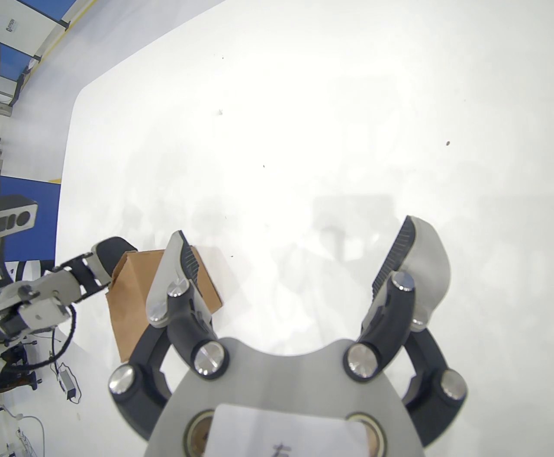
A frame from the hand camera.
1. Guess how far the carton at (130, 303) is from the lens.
19.5 cm.
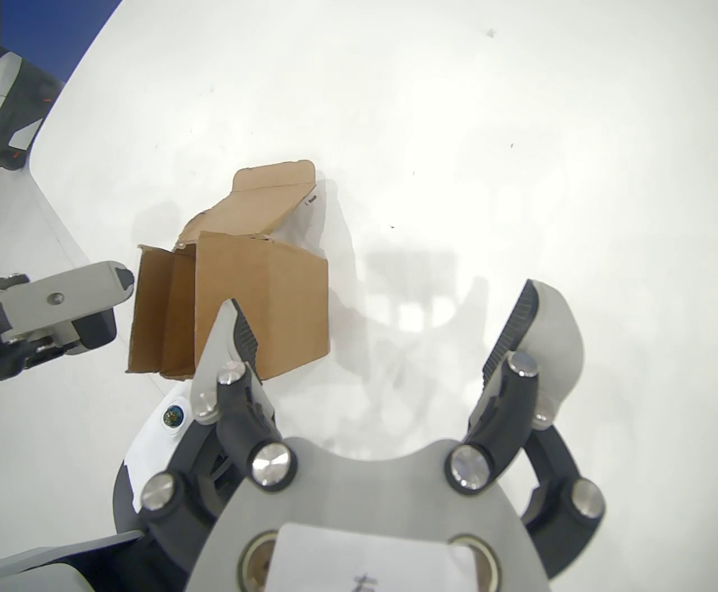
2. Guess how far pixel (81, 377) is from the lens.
117.1 cm.
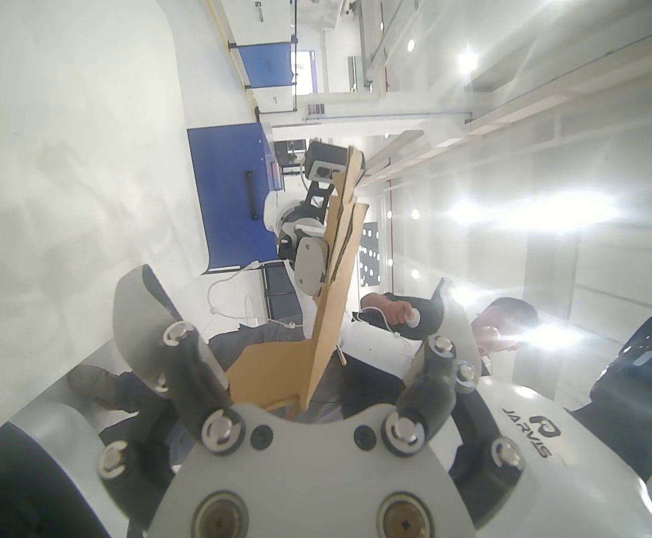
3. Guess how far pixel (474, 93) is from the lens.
458.4 cm.
